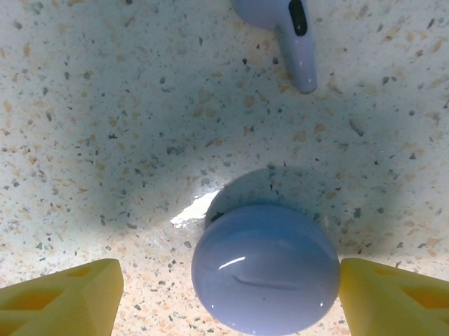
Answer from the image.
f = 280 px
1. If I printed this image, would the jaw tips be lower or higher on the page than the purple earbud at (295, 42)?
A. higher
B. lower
B
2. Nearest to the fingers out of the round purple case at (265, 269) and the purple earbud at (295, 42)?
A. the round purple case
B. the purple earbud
A
